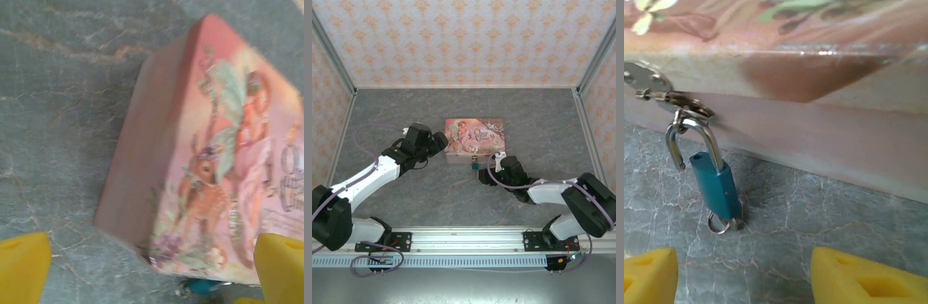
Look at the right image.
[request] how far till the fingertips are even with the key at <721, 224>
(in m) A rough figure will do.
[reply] About 0.04 meters
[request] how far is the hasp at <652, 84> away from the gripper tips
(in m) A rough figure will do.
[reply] About 0.07 meters
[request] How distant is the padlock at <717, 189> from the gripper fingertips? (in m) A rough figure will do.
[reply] About 0.03 meters
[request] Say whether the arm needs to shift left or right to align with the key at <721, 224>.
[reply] Left
